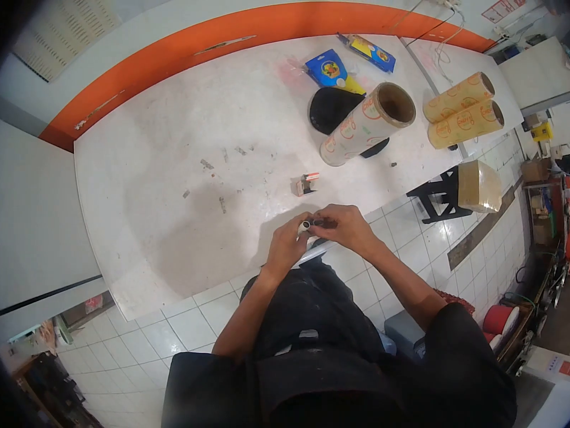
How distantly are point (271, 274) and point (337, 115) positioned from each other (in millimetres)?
488

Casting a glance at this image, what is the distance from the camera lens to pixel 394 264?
14.59 inches

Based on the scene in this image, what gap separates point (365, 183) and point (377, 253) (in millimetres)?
299

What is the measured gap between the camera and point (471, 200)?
2.986 feet

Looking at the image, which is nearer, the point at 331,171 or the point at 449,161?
the point at 331,171

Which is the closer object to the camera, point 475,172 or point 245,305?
point 245,305

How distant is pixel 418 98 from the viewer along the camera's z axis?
0.659 m

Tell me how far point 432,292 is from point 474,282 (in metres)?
2.119

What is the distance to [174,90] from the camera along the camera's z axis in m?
0.534

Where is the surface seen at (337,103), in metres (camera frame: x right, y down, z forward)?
(0.155, -0.337, 0.593)

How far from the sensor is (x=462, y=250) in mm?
1520

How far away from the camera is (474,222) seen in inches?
60.31

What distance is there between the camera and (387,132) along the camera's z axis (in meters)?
0.347

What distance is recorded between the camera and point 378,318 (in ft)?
4.884

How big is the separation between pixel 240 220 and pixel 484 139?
2.608 m

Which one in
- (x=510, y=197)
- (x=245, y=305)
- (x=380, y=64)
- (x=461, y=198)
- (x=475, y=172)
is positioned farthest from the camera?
(x=510, y=197)

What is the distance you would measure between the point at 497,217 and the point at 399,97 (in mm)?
2518

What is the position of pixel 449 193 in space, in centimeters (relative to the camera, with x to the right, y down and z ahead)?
(125.1, -16.1, 132.2)

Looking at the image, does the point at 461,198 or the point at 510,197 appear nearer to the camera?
the point at 461,198

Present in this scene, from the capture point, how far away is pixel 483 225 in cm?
154.9

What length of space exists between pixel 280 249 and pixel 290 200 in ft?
0.632

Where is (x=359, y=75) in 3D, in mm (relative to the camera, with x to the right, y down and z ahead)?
(252, -492, 625)

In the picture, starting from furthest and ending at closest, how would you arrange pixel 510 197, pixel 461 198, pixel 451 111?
1. pixel 510 197
2. pixel 461 198
3. pixel 451 111
